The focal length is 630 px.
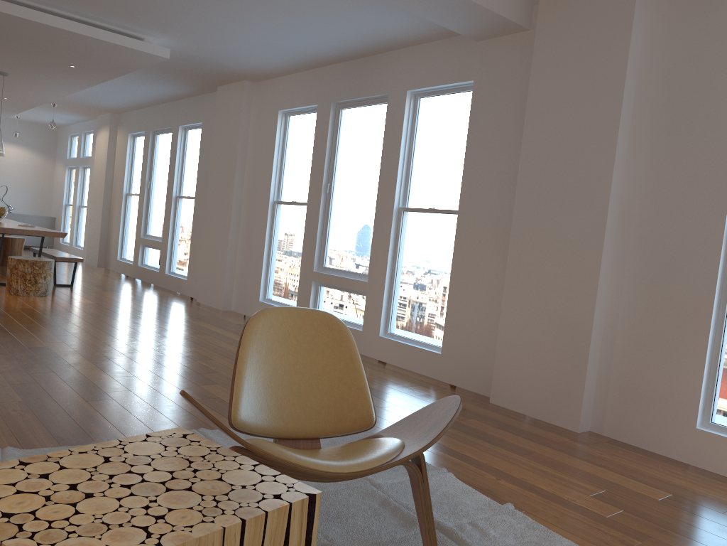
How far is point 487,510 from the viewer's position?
252cm

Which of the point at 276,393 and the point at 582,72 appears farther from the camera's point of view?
the point at 582,72

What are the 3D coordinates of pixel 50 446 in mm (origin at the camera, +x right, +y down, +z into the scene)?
(-1354, 749, 2726)

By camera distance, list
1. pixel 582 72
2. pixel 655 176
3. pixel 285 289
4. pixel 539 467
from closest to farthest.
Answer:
pixel 539 467
pixel 655 176
pixel 582 72
pixel 285 289

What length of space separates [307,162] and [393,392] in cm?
315

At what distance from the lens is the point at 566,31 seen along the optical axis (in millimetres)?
4076

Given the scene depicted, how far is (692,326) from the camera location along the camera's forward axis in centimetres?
351

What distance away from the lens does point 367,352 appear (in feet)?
18.4

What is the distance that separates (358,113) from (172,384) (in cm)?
324

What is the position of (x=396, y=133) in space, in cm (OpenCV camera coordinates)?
(29, -121, 547)

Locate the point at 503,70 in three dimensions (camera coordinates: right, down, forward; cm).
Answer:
(103, -148, 461)

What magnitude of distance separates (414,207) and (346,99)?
55.1 inches

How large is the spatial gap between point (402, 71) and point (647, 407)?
3.35m

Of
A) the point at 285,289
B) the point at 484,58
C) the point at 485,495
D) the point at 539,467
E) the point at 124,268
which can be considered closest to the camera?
the point at 485,495

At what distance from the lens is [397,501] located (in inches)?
99.1

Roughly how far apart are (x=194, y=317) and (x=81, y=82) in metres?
3.32

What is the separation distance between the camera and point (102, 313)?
6289 millimetres

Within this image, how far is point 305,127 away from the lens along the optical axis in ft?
22.1

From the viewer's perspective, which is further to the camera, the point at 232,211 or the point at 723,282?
the point at 232,211

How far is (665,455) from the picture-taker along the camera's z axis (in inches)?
141

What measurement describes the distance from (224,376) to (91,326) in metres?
1.93

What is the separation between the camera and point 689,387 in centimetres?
351

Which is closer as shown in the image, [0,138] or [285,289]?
[285,289]
